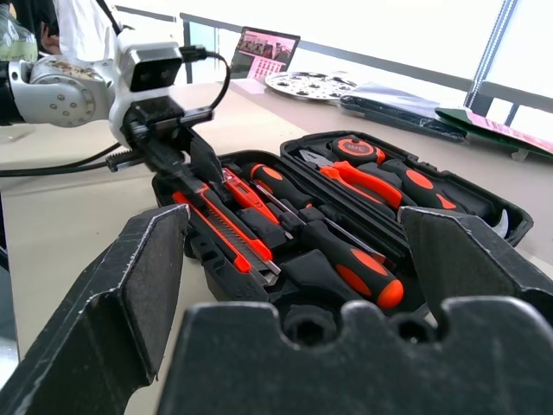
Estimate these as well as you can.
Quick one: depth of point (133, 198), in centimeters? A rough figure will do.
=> 33 cm
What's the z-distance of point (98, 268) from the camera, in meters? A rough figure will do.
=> 0.06 m
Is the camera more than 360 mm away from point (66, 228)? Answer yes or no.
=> no
